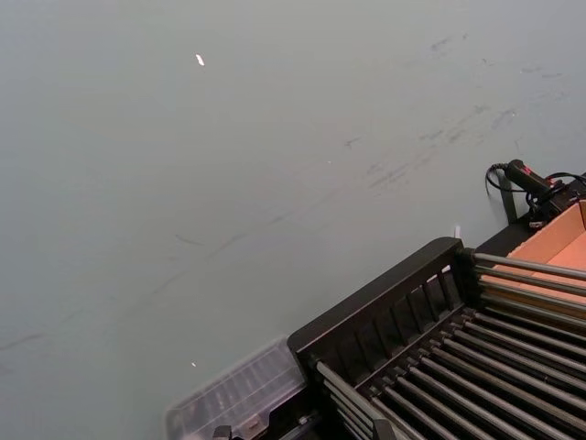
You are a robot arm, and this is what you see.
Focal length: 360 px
closest to lens, the spot at pixel column 159, row 126 or the spot at pixel column 376, row 81: the spot at pixel column 159, row 126
camera depth of the spot at pixel column 341, row 335: 36.9 cm
the spot at pixel column 437, row 297 distance from viewpoint: 41.6 cm
the spot at pixel column 82, row 175 camera distance: 34.4 cm
distance camera to the spot at pixel column 254, row 256: 41.8 cm
